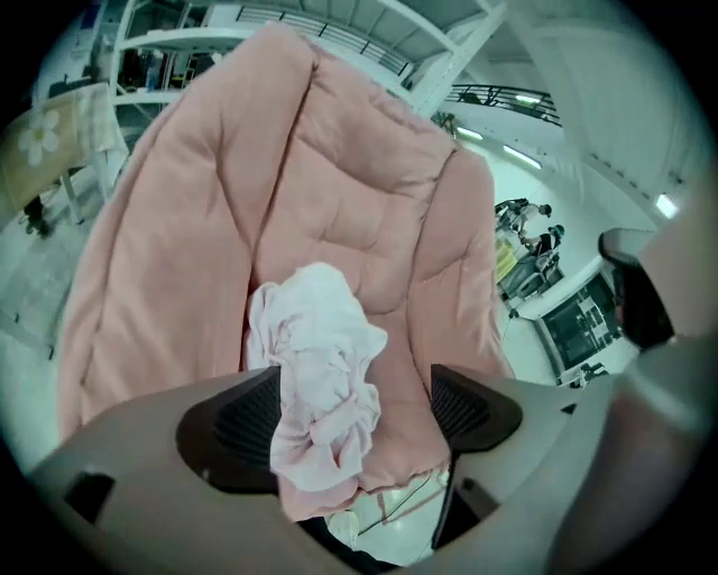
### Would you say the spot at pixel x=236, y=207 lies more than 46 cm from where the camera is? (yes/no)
no

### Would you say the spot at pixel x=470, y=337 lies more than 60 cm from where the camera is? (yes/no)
no

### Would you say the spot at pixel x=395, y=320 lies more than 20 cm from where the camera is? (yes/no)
yes

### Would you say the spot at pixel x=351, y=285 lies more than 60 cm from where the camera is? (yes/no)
no

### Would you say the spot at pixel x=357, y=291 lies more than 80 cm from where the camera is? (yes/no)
no

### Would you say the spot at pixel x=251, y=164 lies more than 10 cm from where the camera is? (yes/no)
yes

